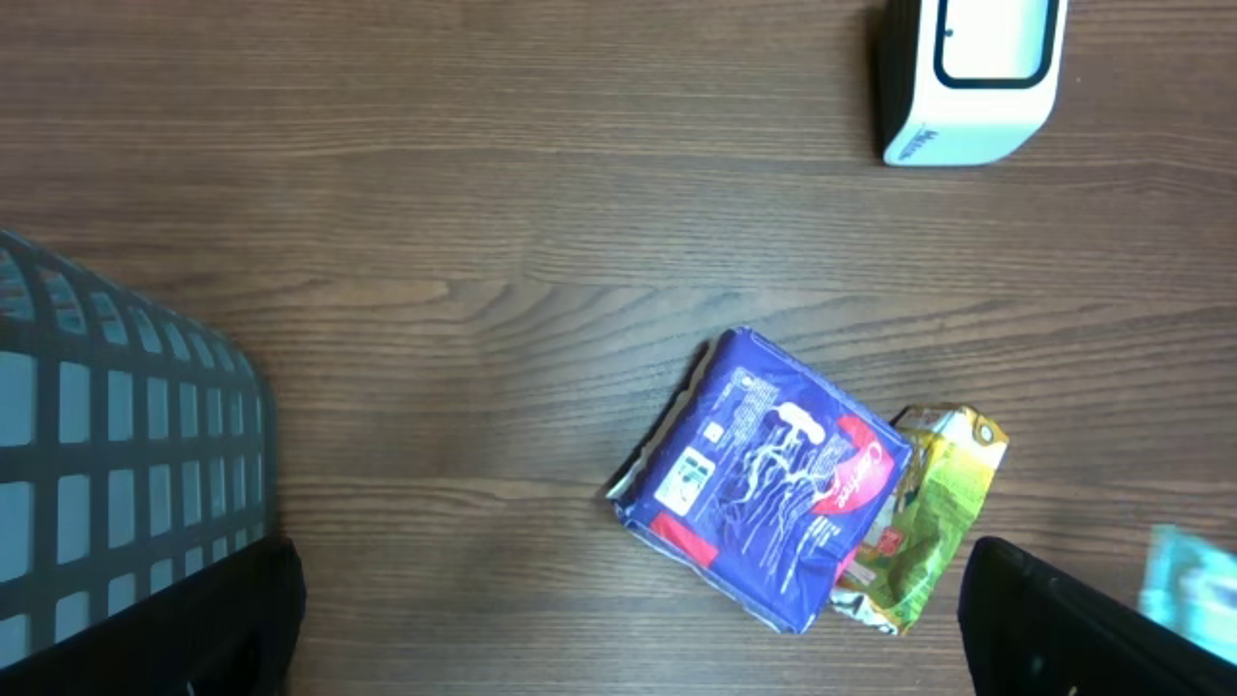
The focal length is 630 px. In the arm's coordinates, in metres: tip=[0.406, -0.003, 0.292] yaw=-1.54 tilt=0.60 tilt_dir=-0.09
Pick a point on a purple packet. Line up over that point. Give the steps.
Purple packet: at (748, 493)
Spot straight below the gripper: (581, 469)
Error right in the image ≈ 0.089 m
Error up in the image ≈ -0.010 m
Image right, in the arm's axes = (cos(yaw), sin(yaw)) = (cos(-1.54), sin(-1.54)) = (0.031, -1.000)
Image up, in the arm's axes = (-sin(yaw), cos(yaw)) = (1.000, 0.031)
Move = error right × image right + error up × image up = 0.089 × (0.031, -1.000) + (-0.010) × (1.000, 0.031) = (-0.007, -0.089) m
New position = tip + move = (0.406, -0.003) + (-0.007, -0.089) = (0.399, -0.092) m
Distance to move = √((-0.007)² + (-0.089)²) = 0.089 m
Already lined up (within 0.02 m)? 0.089 ≥ 0.02, so no
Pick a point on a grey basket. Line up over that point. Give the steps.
Grey basket: at (136, 395)
Spot straight below the gripper: (581, 469)
Error right in the image ≈ -0.168 m
Error up in the image ≈ 0.034 m
Image right, in the arm's axes = (cos(yaw), sin(yaw)) = (cos(-1.54), sin(-1.54)) = (0.031, -1.000)
Image up, in the arm's axes = (-sin(yaw), cos(yaw)) = (1.000, 0.031)
Move = error right × image right + error up × image up = -0.168 × (0.031, -1.000) + 0.034 × (1.000, 0.031) = (0.029, 0.169) m
New position = tip + move = (0.406, -0.003) + (0.029, 0.169) = (0.435, 0.166) m
Distance to move = √(0.029² + 0.169²) = 0.171 m
Already lined up (within 0.02 m)? 0.171 ≥ 0.02, so no
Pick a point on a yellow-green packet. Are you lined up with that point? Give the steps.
Yellow-green packet: at (882, 590)
Spot straight below the gripper: (581, 469)
Error right in the image ≈ 0.164 m
Error up in the image ≈ -0.063 m
Image right, in the arm's axes = (cos(yaw), sin(yaw)) = (cos(-1.54), sin(-1.54)) = (0.031, -1.000)
Image up, in the arm's axes = (-sin(yaw), cos(yaw)) = (1.000, 0.031)
Move = error right × image right + error up × image up = 0.164 × (0.031, -1.000) + (-0.063) × (1.000, 0.031) = (-0.058, -0.166) m
New position = tip + move = (0.406, -0.003) + (-0.058, -0.166) = (0.348, -0.169) m
Distance to move = √((-0.058)² + (-0.166)²) = 0.176 m
Lined up (within 0.02 m)? 0.176 ≥ 0.02, so no
